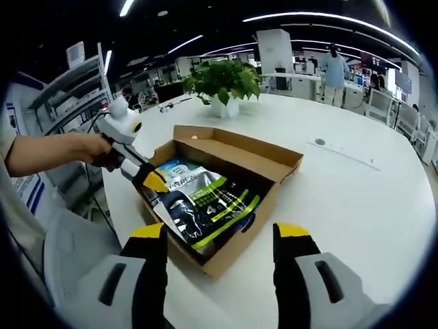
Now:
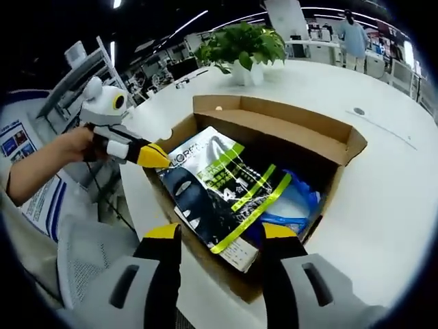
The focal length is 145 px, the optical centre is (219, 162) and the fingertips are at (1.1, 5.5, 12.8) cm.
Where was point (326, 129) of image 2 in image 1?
[280, 157]
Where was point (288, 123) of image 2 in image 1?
[249, 152]
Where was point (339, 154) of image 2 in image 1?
[281, 175]
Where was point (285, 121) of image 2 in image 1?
[247, 151]
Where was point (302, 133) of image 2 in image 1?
[255, 161]
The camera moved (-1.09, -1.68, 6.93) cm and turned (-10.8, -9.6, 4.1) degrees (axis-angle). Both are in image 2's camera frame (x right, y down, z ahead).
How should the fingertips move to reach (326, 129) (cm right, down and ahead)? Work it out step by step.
Same point in image 1: (280, 157)
Lens distortion: too large to triangulate
Estimated depth ≈ 22.2 cm
Right of the camera ≈ 21.0 cm
Down from the camera ≈ -6.5 cm
Offset = (right, down, depth) - fingertips = (21.0, -6.5, 22.2) - (1.1, 5.5, 12.8) = (19.9, -12.0, 9.4) cm
Between the fingers? no
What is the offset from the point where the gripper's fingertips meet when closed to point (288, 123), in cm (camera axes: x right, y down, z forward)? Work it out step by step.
Same point in image 1: (249, 152)
Lens distortion: too large to triangulate
Estimated depth ≈ 27.4 cm
Right of the camera ≈ 14.5 cm
Down from the camera ≈ -8.3 cm
Offset = (right, down, depth) - fingertips = (14.5, -8.3, 27.4) - (1.1, 5.5, 12.8) = (13.4, -13.8, 14.6) cm
Between the fingers? no
